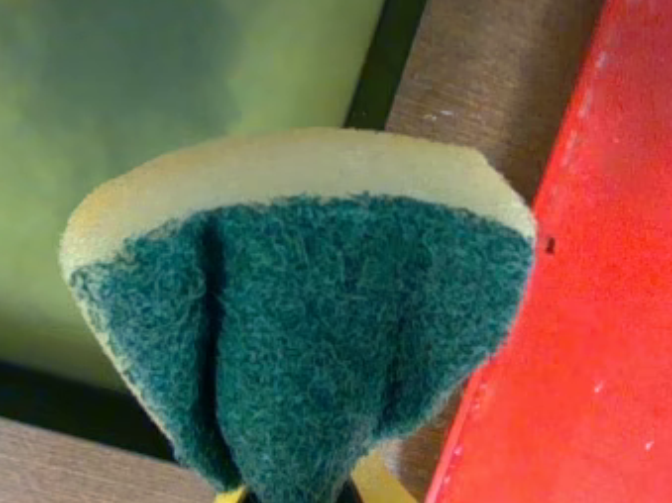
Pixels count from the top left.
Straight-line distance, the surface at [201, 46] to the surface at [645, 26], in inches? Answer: 7.2in
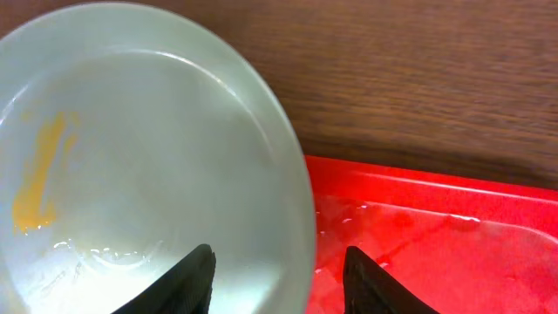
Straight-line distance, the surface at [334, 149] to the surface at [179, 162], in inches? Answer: 3.0in
